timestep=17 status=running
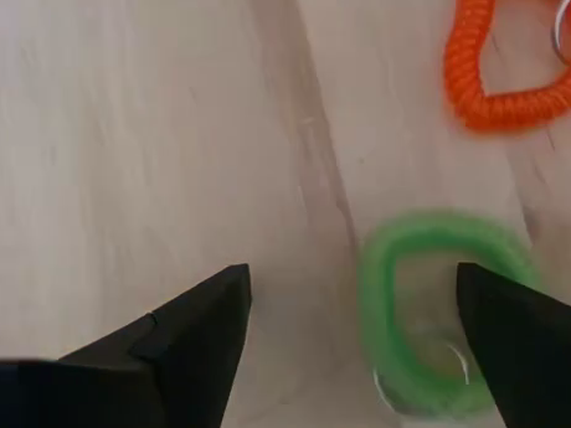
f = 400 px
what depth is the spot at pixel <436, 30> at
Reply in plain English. The camera is 10.6 centimeters from the spot at pixel <436, 30>.
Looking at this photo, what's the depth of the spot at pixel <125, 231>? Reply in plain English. It's 11.5 centimeters away.
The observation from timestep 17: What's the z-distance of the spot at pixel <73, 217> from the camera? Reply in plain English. The spot at pixel <73, 217> sits about 11.7 centimeters away.
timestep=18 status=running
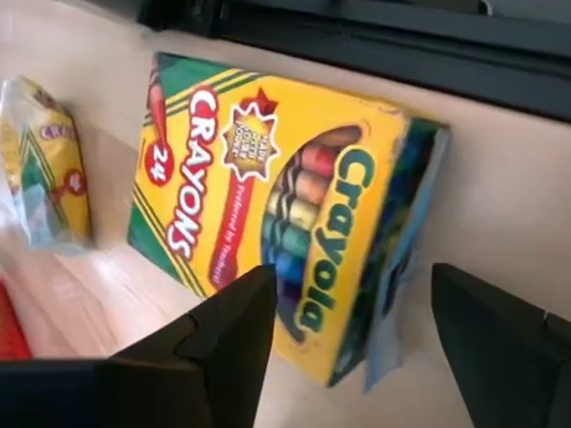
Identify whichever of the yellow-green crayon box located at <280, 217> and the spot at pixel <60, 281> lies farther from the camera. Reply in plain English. The farther one is the spot at pixel <60, 281>.
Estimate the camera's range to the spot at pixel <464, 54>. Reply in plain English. The spot at pixel <464, 54> sits about 9.7 centimeters away.
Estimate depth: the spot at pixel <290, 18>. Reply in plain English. About 13.1 centimeters from the camera.
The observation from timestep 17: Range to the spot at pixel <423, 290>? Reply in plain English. Estimated at 10.3 centimeters.
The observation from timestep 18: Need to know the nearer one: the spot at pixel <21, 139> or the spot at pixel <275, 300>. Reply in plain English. Closer: the spot at pixel <275, 300>
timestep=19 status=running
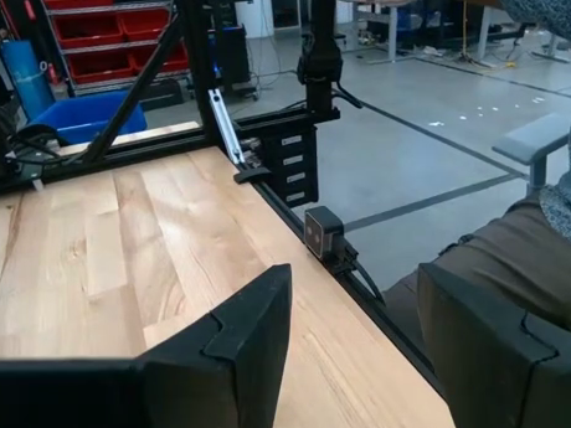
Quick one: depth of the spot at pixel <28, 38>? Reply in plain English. Maybe 369.4 centimeters.
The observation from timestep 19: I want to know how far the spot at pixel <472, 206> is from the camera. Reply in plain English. The spot at pixel <472, 206> sits about 207.8 centimeters away.
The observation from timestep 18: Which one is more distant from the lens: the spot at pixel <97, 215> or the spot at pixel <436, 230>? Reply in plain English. The spot at pixel <97, 215>, it's more distant.
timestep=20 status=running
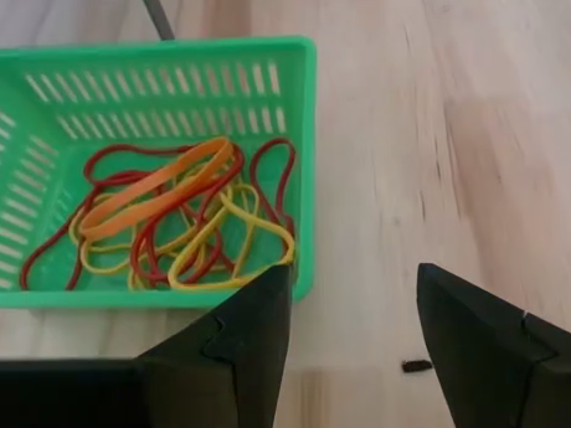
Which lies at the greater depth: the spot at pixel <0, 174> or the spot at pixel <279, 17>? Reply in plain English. The spot at pixel <279, 17> is deeper.
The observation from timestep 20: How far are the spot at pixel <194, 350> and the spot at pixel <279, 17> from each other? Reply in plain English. Around 24.9 centimeters, point to point.
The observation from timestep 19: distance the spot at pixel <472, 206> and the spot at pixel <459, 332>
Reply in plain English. About 222.4 centimeters, straight-line.
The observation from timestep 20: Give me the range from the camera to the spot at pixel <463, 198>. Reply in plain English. Its depth is about 18.8 centimeters.
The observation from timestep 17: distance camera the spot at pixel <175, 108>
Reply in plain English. 11.5 centimeters.
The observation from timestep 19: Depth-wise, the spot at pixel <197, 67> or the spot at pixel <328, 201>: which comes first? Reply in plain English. The spot at pixel <197, 67> is nearer the lens.
